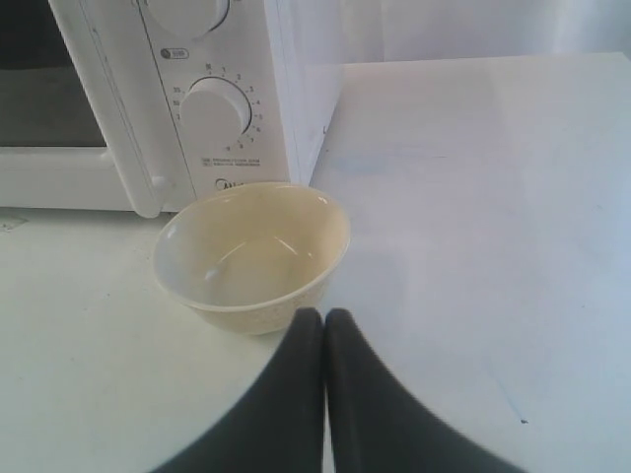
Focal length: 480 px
[request] Can you tell me which is farther away, pixel column 492, row 169 or pixel column 221, row 29? Answer in a sentence.
[reply] The more distant is pixel column 492, row 169.
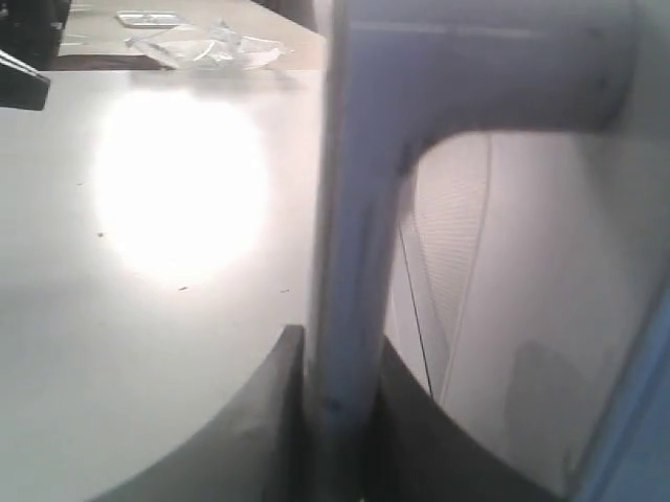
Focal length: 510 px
[request] Can you tell me which is farther away, pixel column 157, row 425 or pixel column 285, row 255? Answer in a sentence.
[reply] The more distant is pixel column 285, row 255.
